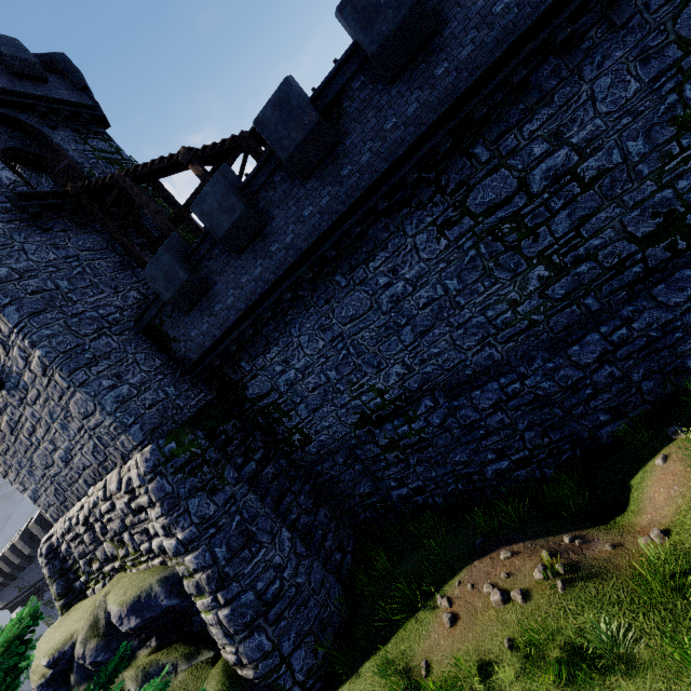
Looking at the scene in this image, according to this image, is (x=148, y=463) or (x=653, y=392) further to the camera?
(x=148, y=463)

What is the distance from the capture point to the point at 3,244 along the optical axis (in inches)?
432

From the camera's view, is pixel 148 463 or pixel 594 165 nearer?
pixel 594 165

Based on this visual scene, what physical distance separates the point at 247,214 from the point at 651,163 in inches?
394

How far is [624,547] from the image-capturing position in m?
6.79

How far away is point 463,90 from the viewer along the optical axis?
7859 mm

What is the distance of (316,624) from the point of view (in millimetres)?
9719

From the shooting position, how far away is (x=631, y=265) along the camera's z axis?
29.1 feet

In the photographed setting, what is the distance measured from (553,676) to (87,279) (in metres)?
16.2

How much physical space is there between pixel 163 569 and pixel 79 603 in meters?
6.81

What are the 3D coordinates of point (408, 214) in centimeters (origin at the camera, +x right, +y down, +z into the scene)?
(176, -365, 962)

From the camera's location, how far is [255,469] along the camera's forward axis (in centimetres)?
1234

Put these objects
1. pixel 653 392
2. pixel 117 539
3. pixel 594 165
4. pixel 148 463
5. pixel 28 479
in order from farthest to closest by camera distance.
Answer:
pixel 28 479
pixel 117 539
pixel 148 463
pixel 653 392
pixel 594 165

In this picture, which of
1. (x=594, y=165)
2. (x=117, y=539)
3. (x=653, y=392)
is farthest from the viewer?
(x=117, y=539)

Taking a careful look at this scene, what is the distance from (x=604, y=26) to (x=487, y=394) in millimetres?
8939

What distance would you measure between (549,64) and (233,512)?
14.0m

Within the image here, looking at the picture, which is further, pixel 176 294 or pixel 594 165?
pixel 176 294

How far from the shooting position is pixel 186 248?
11578mm

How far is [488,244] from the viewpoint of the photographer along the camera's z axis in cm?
945

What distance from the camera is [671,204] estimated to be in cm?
821

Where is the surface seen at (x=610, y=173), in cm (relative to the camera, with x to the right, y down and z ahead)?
(633, -411, 825)

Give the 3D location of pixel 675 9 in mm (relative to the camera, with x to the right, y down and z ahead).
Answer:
(6705, -6837, 7023)

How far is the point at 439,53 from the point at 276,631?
48.8ft
